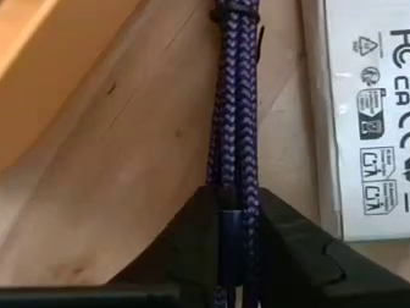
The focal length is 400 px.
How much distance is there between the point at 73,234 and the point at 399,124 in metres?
0.096

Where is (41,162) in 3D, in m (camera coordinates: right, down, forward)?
(-0.049, 0.002, 0.117)

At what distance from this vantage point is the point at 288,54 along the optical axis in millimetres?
117

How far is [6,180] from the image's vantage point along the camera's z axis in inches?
4.59

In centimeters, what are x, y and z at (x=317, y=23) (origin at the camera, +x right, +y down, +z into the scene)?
(3.1, -3.6, 10.7)

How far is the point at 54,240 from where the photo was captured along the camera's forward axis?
11.8cm

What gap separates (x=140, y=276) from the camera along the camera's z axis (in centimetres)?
6.1

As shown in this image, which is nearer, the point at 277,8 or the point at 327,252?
the point at 327,252

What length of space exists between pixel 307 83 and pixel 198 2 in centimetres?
4.1

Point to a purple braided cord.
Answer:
(233, 59)

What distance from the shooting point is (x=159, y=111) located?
0.386ft

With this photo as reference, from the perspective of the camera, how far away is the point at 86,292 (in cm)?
3.5

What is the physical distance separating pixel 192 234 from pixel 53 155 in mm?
61

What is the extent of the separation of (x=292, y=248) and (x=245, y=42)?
0.178 ft

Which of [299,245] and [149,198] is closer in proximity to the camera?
[299,245]

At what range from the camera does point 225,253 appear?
0.093 m

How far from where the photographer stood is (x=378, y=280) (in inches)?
2.39
